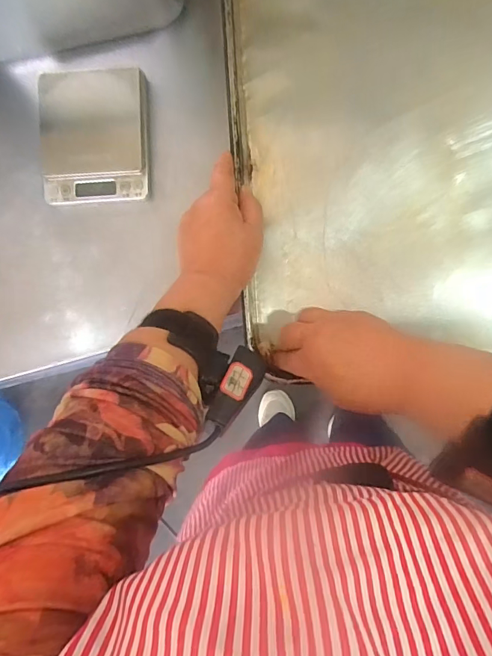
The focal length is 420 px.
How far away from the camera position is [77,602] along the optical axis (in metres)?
0.182

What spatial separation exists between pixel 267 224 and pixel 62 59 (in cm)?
27.7

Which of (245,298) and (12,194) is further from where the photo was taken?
(12,194)

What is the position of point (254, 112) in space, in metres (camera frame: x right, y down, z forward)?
(0.008, -0.207, 0.403)

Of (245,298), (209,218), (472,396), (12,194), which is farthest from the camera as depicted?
(12,194)

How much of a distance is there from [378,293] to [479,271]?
3.58 inches

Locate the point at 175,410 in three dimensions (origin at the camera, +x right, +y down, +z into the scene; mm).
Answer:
(-46, 54, 274)

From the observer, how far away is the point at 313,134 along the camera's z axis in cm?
39.8

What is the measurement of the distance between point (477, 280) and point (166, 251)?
0.294 metres

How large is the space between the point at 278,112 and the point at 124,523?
0.372m

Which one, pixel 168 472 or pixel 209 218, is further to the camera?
pixel 209 218

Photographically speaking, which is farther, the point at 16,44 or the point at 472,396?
the point at 16,44

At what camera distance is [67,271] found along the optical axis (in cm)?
42.2

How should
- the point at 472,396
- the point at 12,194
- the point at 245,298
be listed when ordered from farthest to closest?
the point at 12,194
the point at 245,298
the point at 472,396

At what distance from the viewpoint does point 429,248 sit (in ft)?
1.291

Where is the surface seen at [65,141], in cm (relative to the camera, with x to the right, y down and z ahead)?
(-17.7, -18.4, 41.2)

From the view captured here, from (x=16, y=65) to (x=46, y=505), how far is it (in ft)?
1.458

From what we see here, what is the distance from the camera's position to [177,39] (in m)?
0.425

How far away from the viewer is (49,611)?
17.4 cm

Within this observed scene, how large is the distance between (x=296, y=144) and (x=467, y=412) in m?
0.281

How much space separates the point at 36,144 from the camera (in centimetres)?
42.0

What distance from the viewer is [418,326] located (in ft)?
1.304

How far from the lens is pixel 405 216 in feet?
1.304
